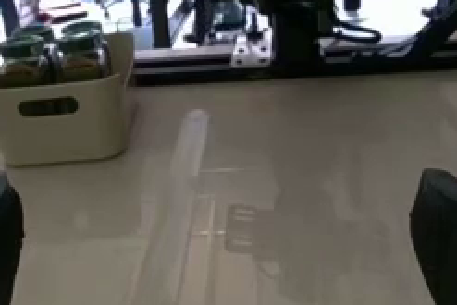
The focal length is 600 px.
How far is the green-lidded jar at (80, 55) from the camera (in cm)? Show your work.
Actual size ≈ 5.4 cm
Edges: (58, 58), (106, 53)
Size in the image = √((106 − 58)² + (58 − 53)²) = 48 px
Depth = focal length × actual size ÷ size in the image = 600 × 5.4 ÷ 48 = 67.5 cm
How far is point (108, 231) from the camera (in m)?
0.488
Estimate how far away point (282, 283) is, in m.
0.405
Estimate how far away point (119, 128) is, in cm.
61.6
